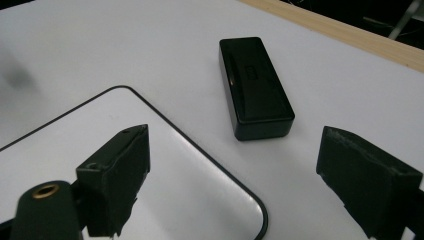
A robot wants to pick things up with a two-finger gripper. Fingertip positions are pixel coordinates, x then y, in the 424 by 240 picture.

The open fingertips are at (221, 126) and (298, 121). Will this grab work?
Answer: No

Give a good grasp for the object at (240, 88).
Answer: [[214, 112], [299, 114]]

